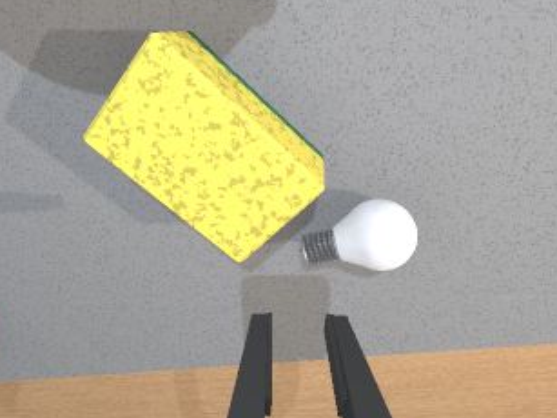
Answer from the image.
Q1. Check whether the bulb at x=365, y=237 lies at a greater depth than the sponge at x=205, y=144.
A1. yep

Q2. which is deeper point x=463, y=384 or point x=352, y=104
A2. point x=463, y=384

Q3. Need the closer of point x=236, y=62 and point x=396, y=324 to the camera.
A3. point x=236, y=62

